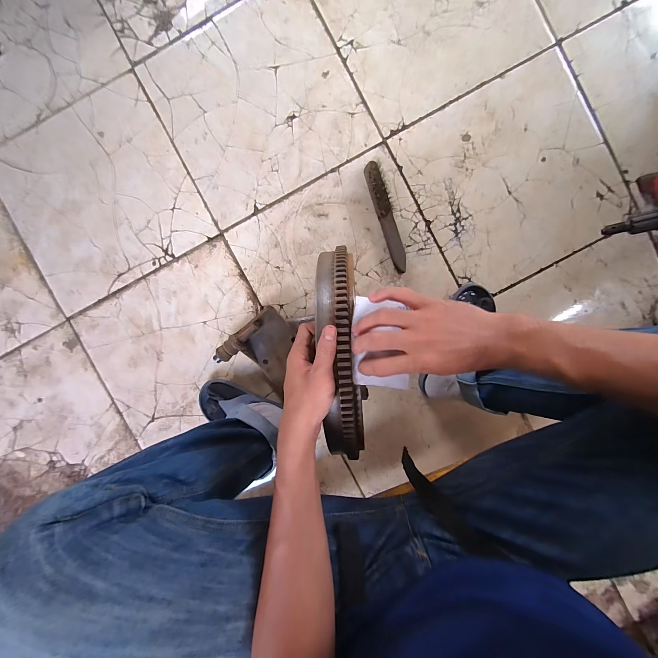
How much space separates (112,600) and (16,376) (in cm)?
72.3

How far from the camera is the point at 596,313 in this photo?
0.636 metres

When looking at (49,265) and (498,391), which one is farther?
(49,265)

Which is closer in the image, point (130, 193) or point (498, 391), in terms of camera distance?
point (498, 391)

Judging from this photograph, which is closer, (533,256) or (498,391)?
(498,391)

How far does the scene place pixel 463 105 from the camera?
605 mm

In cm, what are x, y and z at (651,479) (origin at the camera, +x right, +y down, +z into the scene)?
(27.6, 12.9, 24.9)

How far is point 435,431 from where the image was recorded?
654 millimetres

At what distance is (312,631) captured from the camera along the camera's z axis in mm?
258

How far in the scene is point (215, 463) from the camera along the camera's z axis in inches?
14.88

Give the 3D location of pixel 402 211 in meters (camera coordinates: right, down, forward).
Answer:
(0.158, -0.254, 0.627)

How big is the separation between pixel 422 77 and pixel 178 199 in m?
0.576

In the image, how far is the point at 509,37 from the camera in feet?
1.923

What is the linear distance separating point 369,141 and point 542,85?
0.366 metres

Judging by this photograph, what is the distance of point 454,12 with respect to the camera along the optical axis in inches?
23.16

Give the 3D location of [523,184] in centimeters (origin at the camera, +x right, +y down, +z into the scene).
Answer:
(41.0, -30.4, 61.3)

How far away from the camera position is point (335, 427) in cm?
34.0

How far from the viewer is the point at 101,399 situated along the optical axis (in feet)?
2.197

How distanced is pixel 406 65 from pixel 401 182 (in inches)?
9.05

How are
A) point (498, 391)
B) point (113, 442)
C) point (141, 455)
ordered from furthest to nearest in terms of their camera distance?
point (113, 442) > point (498, 391) > point (141, 455)

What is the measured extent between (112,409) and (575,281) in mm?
1069

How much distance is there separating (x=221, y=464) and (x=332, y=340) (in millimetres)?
233

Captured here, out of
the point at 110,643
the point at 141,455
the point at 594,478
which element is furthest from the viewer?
the point at 141,455
